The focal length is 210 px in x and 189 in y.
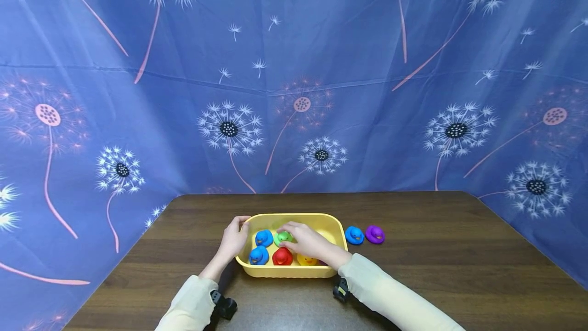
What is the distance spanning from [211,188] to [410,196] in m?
0.687

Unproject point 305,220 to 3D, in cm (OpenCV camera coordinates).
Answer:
(4.6, 16.4, 58.1)

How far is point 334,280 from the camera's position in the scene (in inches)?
17.83

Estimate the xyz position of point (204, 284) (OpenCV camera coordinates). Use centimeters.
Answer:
(-14.7, 22.8, 37.0)

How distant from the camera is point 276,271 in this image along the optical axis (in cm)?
44.5

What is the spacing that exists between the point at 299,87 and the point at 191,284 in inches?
19.37

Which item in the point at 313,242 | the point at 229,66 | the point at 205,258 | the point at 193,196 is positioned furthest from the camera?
the point at 193,196

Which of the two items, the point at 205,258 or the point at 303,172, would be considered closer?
the point at 205,258

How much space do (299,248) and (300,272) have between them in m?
0.053

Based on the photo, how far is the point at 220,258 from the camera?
421 mm

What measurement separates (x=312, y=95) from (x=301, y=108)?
0.041m

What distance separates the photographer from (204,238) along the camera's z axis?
1.888ft

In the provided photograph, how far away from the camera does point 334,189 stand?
28.89 inches

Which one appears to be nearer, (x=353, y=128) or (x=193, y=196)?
(x=353, y=128)

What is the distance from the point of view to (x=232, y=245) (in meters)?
0.444

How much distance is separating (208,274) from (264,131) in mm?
387

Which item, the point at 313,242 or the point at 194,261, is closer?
the point at 313,242

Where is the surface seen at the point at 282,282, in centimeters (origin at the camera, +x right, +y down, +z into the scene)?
(-1.3, 27.9, 46.0)

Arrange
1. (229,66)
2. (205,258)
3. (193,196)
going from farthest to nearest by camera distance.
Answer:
(193,196), (205,258), (229,66)

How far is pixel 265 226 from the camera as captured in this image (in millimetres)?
575

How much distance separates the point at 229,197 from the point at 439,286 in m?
0.626

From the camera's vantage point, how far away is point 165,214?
2.230ft

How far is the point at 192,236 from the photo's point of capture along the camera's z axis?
582 mm
